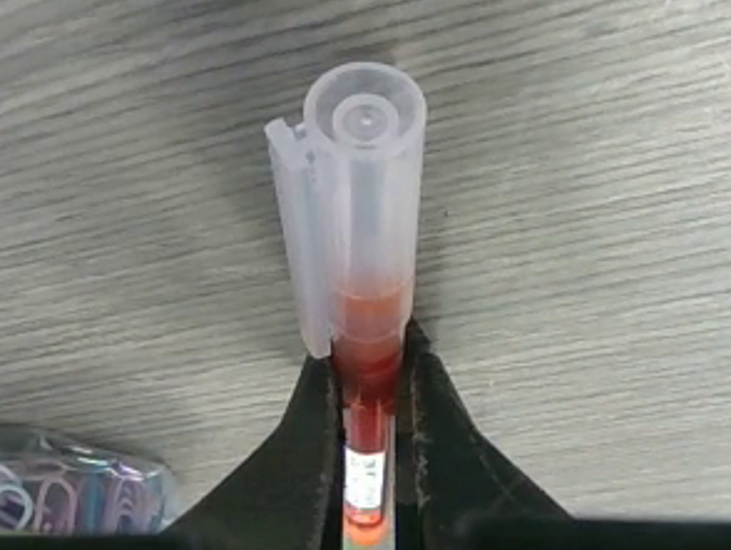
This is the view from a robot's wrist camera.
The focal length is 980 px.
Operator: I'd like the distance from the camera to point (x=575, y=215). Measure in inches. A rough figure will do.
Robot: 5 inches.
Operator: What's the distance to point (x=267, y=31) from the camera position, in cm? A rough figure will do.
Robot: 9 centimetres.
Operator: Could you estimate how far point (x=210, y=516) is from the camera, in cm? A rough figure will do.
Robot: 9 centimetres.
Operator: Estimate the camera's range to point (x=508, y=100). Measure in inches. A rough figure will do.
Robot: 4 inches.
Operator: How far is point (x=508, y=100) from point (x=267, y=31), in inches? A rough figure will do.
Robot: 1 inch.
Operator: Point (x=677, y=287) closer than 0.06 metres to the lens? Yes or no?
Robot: No.
